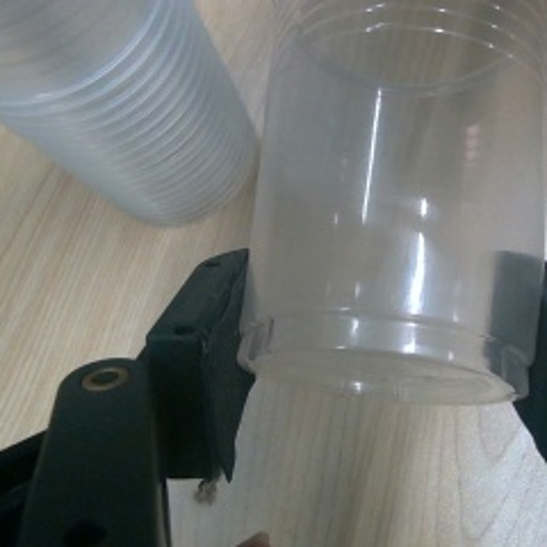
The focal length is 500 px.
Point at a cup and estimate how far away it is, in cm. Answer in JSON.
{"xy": [397, 265], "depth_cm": 7.4}
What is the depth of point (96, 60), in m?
0.12
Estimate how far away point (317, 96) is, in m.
0.08
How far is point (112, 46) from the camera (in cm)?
12.5
